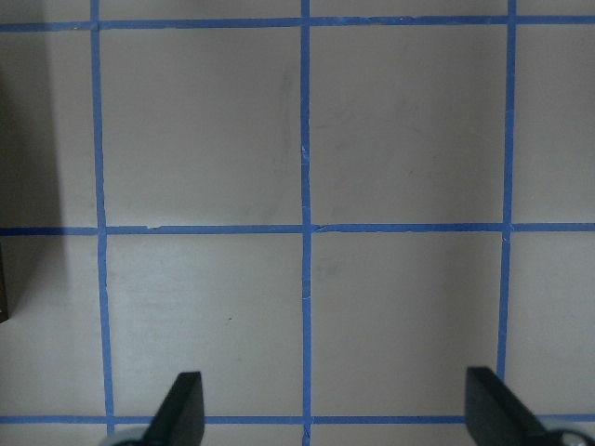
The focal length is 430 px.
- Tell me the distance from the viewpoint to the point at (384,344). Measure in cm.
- about 52.4 centimetres
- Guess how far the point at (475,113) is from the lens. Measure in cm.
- about 50.1 centimetres
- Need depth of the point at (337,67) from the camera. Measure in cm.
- about 49.7 centimetres
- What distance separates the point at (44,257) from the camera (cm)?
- about 51.7 centimetres
